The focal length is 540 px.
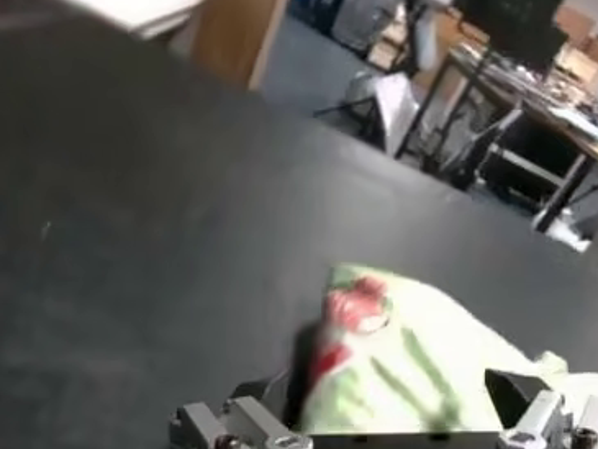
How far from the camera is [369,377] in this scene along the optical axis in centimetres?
22.0

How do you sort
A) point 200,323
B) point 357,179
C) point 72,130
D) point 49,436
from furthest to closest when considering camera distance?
1. point 357,179
2. point 72,130
3. point 200,323
4. point 49,436

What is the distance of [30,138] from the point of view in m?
0.335

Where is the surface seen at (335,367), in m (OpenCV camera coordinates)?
(0.015, 0.060, 0.223)

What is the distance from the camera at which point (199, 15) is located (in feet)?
3.650

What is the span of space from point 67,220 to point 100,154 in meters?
0.078

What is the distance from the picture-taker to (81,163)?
1.098ft

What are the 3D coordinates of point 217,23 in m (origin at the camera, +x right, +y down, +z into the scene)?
(-0.157, -0.394, 1.114)

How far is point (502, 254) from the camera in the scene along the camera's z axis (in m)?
0.497

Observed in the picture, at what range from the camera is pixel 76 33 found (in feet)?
1.651

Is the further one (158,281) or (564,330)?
(564,330)

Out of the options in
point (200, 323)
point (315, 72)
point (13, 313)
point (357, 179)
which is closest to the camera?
point (13, 313)

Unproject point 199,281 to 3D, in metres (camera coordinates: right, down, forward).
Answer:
(-0.051, 0.030, 0.285)

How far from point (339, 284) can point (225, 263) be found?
0.223ft

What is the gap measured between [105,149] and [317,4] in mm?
6660

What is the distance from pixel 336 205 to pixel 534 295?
0.636 ft

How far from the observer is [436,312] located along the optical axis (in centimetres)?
27.0

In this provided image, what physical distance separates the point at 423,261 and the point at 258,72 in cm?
68.9

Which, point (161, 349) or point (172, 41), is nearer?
point (161, 349)

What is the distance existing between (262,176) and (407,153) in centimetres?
308.9

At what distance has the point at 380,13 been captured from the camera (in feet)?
18.804

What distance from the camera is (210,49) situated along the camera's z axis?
44.83 inches

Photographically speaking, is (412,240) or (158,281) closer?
(158,281)
